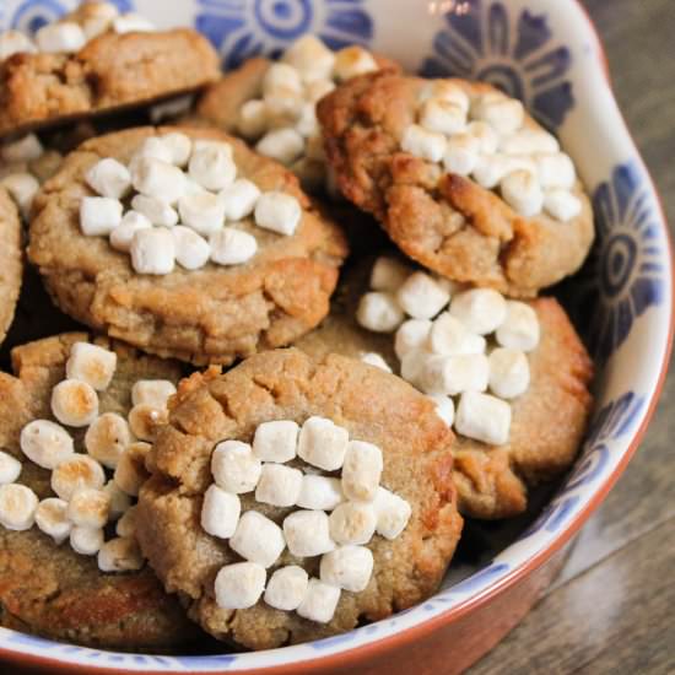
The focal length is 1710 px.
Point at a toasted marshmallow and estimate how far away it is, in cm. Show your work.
Position in the image: (323, 443)
Endpoints: (307, 420), (339, 468)
Apparent size = √((339 − 307)² + (468 − 420)²) = 58 px
True size ≈ 1.2 cm
Depth = focal length × true size / apparent size = 1710 × 1.2 / 58 = 35.4 cm
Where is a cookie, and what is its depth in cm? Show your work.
Position in the image: (297, 403)
Endpoints: (140, 506), (449, 474)
Apparent size = √((449 − 140)² + (506 − 474)²) = 311 px
True size ≈ 6.5 cm
Depth = focal length × true size / apparent size = 1710 × 6.5 / 311 = 35.7 cm
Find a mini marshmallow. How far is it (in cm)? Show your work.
Position in the image: (361, 470)
Endpoints: (360, 500), (363, 442)
Apparent size = √((363 − 360)² + (500 − 442)²) = 58 px
True size ≈ 1.2 cm
Depth = focal length × true size / apparent size = 1710 × 1.2 / 58 = 35.4 cm
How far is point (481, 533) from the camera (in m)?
0.41
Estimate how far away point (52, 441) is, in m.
0.37
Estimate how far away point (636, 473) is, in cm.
45.1
